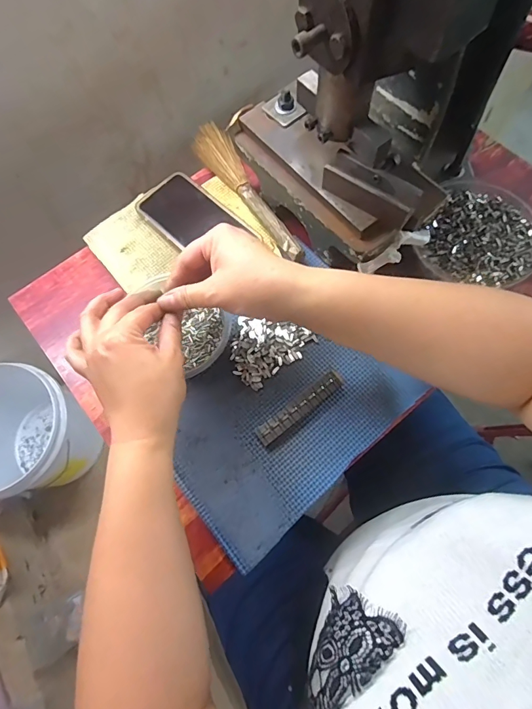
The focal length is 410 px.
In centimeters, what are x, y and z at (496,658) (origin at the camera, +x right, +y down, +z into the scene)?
(12.1, 16.0, 21.3)

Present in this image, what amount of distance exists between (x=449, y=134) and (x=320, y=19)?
9.98 inches

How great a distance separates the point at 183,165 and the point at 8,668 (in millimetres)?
1014

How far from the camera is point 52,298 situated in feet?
1.589

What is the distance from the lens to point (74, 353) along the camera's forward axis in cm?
34.4

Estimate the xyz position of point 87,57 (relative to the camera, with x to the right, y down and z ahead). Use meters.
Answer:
(-0.216, -0.359, 0.491)

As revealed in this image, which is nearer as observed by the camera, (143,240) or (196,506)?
(196,506)

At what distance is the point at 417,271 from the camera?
437mm

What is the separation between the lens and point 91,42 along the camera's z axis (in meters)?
0.481

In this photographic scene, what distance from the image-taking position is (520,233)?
1.453 feet

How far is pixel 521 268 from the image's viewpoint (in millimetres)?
427

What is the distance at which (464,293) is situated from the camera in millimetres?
318

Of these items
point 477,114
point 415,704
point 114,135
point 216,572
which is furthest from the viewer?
point 114,135

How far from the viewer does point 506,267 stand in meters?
0.425

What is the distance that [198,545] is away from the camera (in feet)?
1.259

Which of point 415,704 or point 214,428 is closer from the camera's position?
point 415,704

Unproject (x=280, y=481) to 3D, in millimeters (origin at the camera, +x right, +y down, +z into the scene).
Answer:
(14, 123, 392)

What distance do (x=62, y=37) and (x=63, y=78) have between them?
46 millimetres

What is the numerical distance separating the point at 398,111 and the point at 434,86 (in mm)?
50

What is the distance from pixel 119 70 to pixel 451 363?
537 millimetres

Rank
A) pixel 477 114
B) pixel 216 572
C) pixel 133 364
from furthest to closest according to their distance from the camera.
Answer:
pixel 477 114 → pixel 216 572 → pixel 133 364

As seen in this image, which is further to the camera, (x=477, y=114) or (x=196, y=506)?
(x=477, y=114)

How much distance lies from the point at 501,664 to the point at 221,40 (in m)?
0.713
